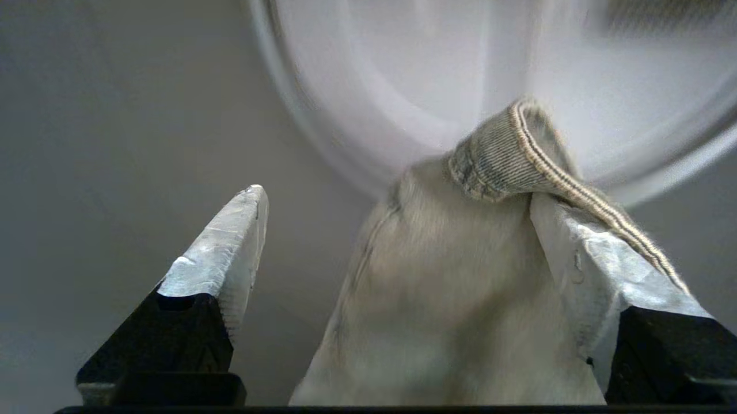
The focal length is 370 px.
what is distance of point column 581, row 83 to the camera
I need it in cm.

Roughly 47.4 cm.

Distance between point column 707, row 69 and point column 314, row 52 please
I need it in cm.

I'd say 48.2 cm.

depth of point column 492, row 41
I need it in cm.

Somewhere near 47.1 cm.

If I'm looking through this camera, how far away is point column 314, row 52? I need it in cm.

Its depth is about 50.3 cm.

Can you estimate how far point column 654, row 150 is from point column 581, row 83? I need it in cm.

Looks like 14.1 cm.

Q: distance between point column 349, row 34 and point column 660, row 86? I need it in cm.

About 39.7 cm apart.

